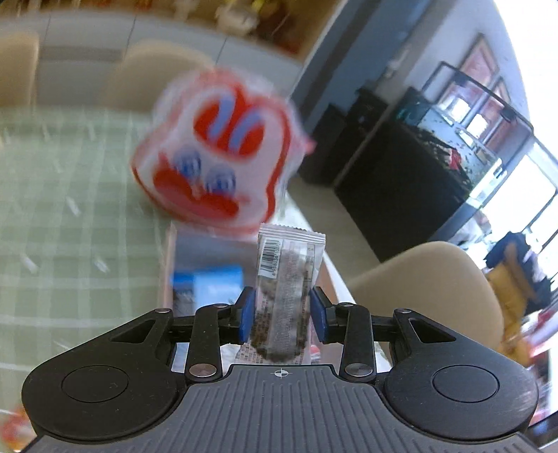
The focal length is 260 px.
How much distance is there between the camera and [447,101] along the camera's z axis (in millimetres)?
2033

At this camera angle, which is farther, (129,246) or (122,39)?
(122,39)

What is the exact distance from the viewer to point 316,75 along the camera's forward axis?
2724mm

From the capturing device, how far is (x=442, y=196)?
160.5 centimetres

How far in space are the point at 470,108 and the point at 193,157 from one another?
3.110 m

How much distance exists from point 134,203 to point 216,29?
1033 millimetres

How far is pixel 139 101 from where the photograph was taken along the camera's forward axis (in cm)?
70.1

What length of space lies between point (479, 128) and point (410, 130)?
1.187 metres

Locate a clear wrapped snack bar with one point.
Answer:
(285, 290)

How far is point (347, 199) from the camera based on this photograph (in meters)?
2.381

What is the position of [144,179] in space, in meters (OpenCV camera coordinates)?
(-0.179, -0.063, 0.317)

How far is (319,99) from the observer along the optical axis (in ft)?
9.096

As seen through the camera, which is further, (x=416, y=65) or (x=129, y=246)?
(x=416, y=65)

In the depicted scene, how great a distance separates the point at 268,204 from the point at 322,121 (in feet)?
6.766

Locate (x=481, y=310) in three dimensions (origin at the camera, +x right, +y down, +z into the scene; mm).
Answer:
(493, 202, 480)

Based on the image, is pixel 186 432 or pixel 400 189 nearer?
pixel 186 432

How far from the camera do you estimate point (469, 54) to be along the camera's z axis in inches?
63.36

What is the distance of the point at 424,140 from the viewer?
1769mm
